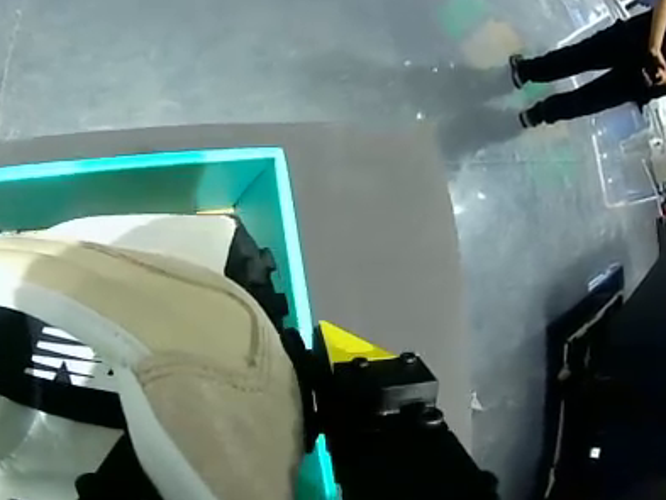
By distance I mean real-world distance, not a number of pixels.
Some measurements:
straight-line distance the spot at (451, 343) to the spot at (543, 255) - 1.7 m
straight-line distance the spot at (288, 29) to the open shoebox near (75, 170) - 1.4 m
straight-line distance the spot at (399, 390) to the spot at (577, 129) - 3.1 m
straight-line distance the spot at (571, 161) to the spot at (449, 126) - 1.3 m
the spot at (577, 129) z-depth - 2.3 m
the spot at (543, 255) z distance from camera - 1.8 m
